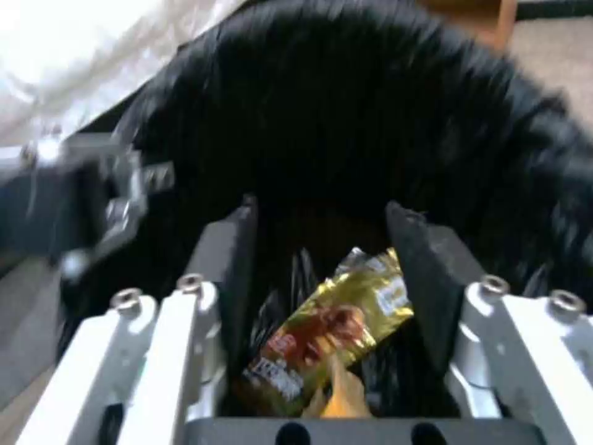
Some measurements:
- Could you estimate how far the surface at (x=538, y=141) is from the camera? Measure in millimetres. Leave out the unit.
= 161
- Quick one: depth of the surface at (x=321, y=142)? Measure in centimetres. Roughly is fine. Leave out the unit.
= 26
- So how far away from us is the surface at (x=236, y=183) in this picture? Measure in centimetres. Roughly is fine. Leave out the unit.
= 25
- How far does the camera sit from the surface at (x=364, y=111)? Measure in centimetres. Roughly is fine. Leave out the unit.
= 24
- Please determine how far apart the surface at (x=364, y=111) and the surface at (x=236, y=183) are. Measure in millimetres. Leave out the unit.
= 112
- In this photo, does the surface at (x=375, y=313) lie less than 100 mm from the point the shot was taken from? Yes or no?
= No
